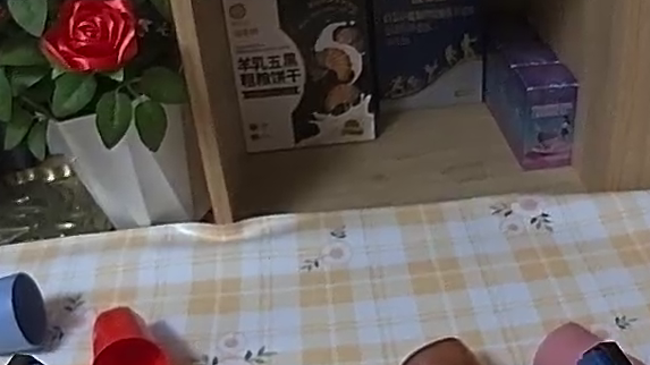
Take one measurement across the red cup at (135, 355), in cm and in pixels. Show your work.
True span ≈ 6.2 cm
Endpoints: (93, 355), (167, 355)
Apparent span = 167 - 93 = 74 px
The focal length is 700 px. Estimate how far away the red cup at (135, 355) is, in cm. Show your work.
Distance = focal length × true span / apparent span = 700 × 6.2 / 74 = 58.6 cm
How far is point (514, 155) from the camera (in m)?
0.856
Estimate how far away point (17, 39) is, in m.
0.580
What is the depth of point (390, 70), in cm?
94.8
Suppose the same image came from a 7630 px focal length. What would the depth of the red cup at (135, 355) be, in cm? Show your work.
Distance = focal length × true span / apparent span = 7630 × 6.2 / 74 = 639.3 cm
